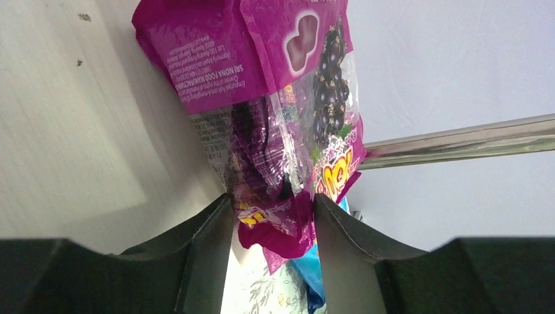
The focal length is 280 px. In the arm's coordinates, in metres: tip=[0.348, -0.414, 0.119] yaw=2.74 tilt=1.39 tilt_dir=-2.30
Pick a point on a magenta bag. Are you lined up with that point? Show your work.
Magenta bag: at (251, 57)
Where the gripper would land if it went straight down: (274, 195)
Error right in the image ≈ -0.053 m
Error up in the image ≈ 0.044 m
Image right, in the arm's axes = (cos(yaw), sin(yaw)) = (cos(2.74), sin(2.74)) = (-0.920, 0.391)
Image up, in the arm's axes = (-sin(yaw), cos(yaw)) = (-0.391, -0.920)
Move = error right × image right + error up × image up = -0.053 × (-0.920, 0.391) + 0.044 × (-0.391, -0.920) = (0.032, -0.061) m
New position = tip + move = (0.348, -0.414) + (0.032, -0.061) = (0.380, -0.475) m
Length of the move = √(0.032² + (-0.061)²) = 0.069 m
Lined up (within 0.02 m)? 0.069 ≥ 0.02, so no
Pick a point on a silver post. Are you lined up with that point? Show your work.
Silver post: at (523, 135)
Where the gripper would land if it went straight down: (274, 195)
Error right in the image ≈ 0.128 m
Error up in the image ≈ 0.053 m
Image right, in the arm's axes = (cos(yaw), sin(yaw)) = (cos(2.74), sin(2.74)) = (-0.920, 0.391)
Image up, in the arm's axes = (-sin(yaw), cos(yaw)) = (-0.391, -0.920)
Move = error right × image right + error up × image up = 0.128 × (-0.920, 0.391) + 0.053 × (-0.391, -0.920) = (-0.138, 0.001) m
New position = tip + move = (0.348, -0.414) + (-0.138, 0.001) = (0.210, -0.413) m
Length of the move = √((-0.138)² + 0.001²) = 0.138 m
Lined up (within 0.02 m)? 0.138 ≥ 0.02, so no
